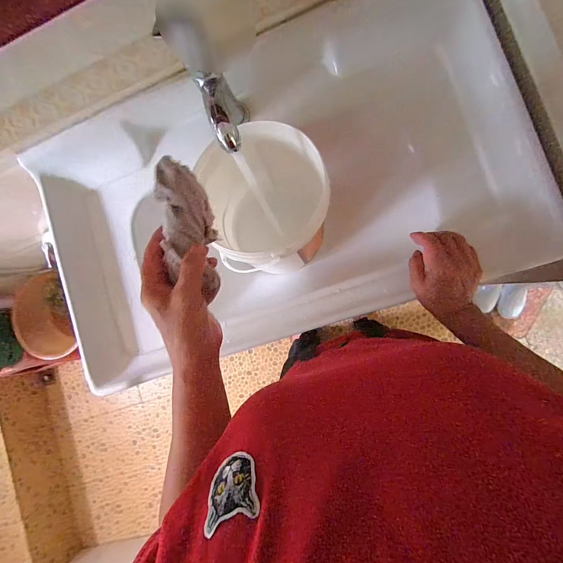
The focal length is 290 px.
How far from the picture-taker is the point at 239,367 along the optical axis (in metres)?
1.361

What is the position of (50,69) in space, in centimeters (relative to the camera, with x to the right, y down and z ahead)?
(-34.6, -31.9, 43.9)

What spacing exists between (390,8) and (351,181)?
25.1cm

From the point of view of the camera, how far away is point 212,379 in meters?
0.294

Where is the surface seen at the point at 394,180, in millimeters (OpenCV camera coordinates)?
(204, -181, 526)

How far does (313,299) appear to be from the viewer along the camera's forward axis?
51.4 cm

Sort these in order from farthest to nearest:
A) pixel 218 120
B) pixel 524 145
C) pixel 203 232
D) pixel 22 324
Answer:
pixel 22 324 → pixel 524 145 → pixel 218 120 → pixel 203 232

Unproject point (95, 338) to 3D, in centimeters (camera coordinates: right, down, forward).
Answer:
(-35.1, 10.7, 55.2)

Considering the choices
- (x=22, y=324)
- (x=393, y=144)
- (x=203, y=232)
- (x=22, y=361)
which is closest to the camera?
(x=203, y=232)

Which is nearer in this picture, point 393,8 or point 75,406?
point 393,8

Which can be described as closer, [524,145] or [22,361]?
[524,145]

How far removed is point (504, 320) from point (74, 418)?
6.515 ft

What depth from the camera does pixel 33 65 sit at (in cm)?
43.0

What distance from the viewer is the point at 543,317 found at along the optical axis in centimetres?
108.5

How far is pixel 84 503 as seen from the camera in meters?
1.430

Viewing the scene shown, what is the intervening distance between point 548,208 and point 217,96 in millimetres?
474

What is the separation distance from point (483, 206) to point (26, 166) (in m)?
0.797

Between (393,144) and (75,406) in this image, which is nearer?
(393,144)

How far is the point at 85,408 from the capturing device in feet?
4.853

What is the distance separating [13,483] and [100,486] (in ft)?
1.165

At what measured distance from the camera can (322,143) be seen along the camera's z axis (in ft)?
1.821

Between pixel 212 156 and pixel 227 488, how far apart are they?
1.489ft

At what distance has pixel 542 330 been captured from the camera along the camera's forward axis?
3.553ft
